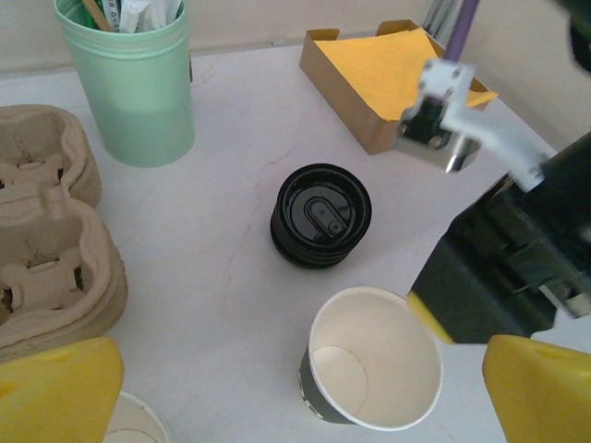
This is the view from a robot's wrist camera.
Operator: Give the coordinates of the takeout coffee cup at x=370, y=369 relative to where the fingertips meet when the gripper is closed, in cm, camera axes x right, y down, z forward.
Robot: (6.0, 8.8, 20.6)
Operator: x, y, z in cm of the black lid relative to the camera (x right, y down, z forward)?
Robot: (2.4, -0.3, 35.5)
